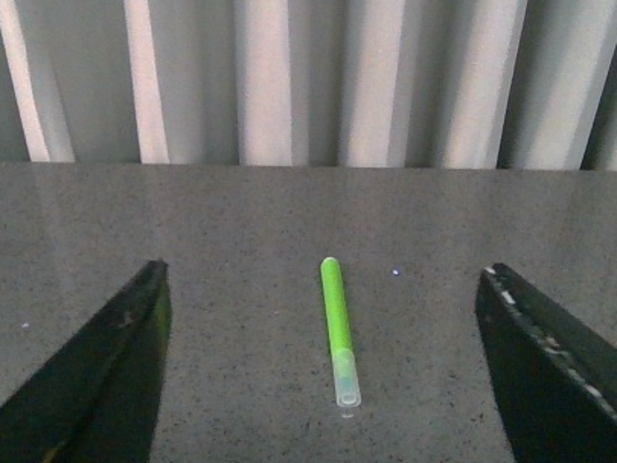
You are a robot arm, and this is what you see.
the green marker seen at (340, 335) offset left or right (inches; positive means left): -1.8
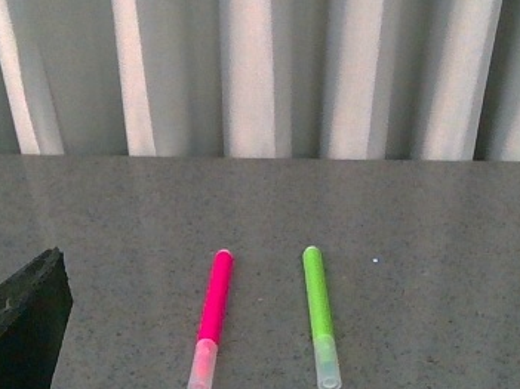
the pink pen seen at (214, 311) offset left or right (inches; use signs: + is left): 1.5
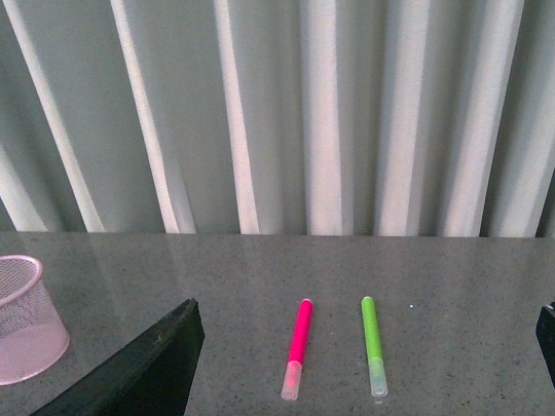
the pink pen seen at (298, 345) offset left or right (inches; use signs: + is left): 1.6
